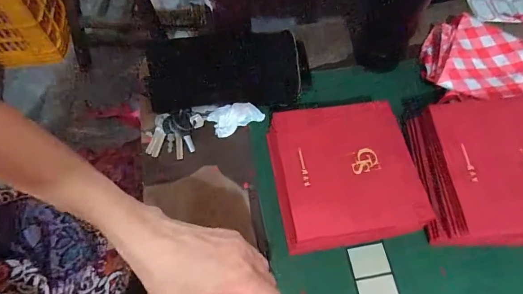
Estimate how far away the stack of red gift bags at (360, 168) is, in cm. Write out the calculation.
Opposite edges: (276, 194), (415, 167)
Real span ≈ 15.6 cm
Span in pixels = √((415 - 276)² + (194 - 167)²) = 142 px
Focal length ≈ 350 px
Distance from the camera = focal length × real span / span in pixels = 350 × 15.6 / 142 = 38.5 cm
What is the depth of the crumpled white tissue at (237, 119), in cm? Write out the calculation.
Opposite edges: (215, 134), (263, 112)
Real span ≈ 6.6 cm
Span in pixels = √((263 - 215)² + (134 - 112)²) = 53 px
Distance from the camera = focal length × real span / span in pixels = 350 × 6.6 / 53 = 43.6 cm
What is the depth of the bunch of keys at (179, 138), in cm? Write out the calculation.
Opposite edges: (146, 154), (206, 116)
Real span ≈ 8.8 cm
Span in pixels = √((206 - 146)² + (154 - 116)²) = 71 px
Distance from the camera = focal length × real span / span in pixels = 350 × 8.8 / 71 = 43.4 cm
